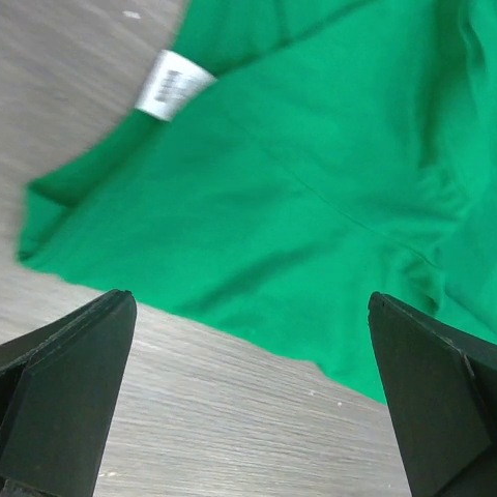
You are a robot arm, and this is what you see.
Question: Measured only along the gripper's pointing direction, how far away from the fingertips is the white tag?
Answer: Looks like 10.3 centimetres.

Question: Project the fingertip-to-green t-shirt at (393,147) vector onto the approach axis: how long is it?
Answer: 13.5 centimetres more.

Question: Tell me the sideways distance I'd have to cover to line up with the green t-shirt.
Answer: It comes to 9.1 centimetres right.

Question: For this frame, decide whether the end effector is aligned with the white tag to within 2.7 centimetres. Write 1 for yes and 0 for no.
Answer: 0

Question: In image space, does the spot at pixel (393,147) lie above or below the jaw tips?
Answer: The spot at pixel (393,147) appears above the jaw tips in the photo.

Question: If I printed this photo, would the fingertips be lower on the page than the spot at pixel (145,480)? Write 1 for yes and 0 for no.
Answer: 0.

